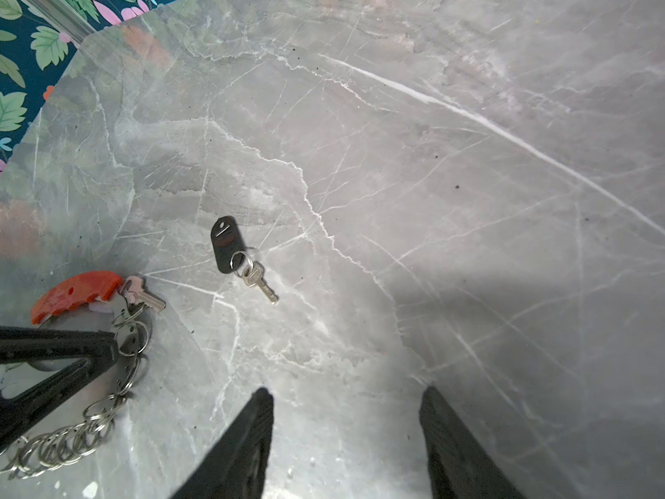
depth at pixel <98, 403> - 21.2 centimetres
pixel <135, 180> distance to camera - 29.8 centimetres
depth to pixel <461, 213> - 15.1 centimetres
farthest of pixel <390, 425> and pixel <351, 150> - pixel <351, 150>
